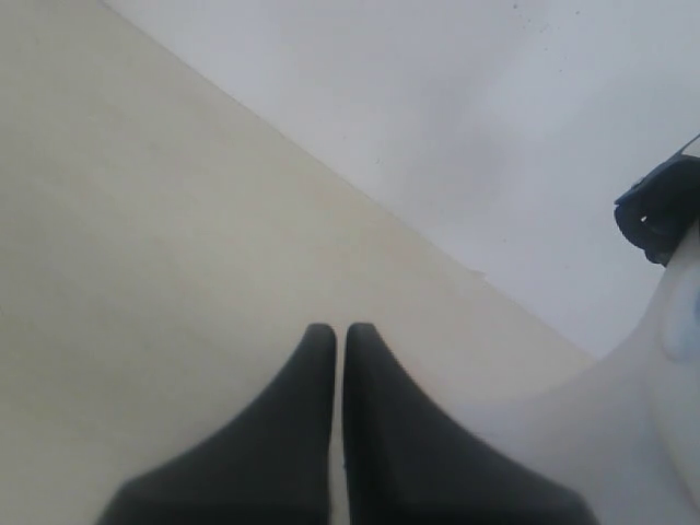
Please identify which of the surface at x=83, y=327 and the surface at x=543, y=363 is nearest the camera. Answer in a sentence.
Answer: Of the surface at x=83, y=327 and the surface at x=543, y=363, the one in front from the camera's view is the surface at x=83, y=327.
What's the z-distance of the surface at x=596, y=174 from the camera, in cm? Roughly is fine. Answer in a sentence.
Answer: The camera sees the surface at x=596, y=174 at a depth of 68cm.
Taking depth into account, what's the distance between the surface at x=543, y=363 and the surface at x=596, y=174, in cm? Roughly is fine. Answer in a sentence.
Answer: The surface at x=543, y=363 and the surface at x=596, y=174 are 25cm apart.
Camera-to-surface at x=531, y=290 range, in cm? Roughly is fine. Answer in a sentence.
Answer: The surface at x=531, y=290 lies at roughly 79cm from the camera.
how far away is the surface at x=383, y=218 from the camera in this shot
[cm] Roughly is fine. Answer in a sentence.
Answer: The camera sees the surface at x=383, y=218 at a depth of 70cm.
Is the surface at x=371, y=319 nearer to the point the photo was taken from than the surface at x=421, y=74?
Answer: yes
Give the 3D distance separating the surface at x=83, y=327 and the surface at x=421, y=74. [cm] Roughly is fine. Answer in a sentence.
Answer: The distance of the surface at x=83, y=327 from the surface at x=421, y=74 is about 46cm.
The surface at x=383, y=218 from the surface at x=531, y=290, distance, in cm? Roughly is fine. Answer in a sentence.
Answer: As the crow flies, the surface at x=383, y=218 to the surface at x=531, y=290 is 26cm.
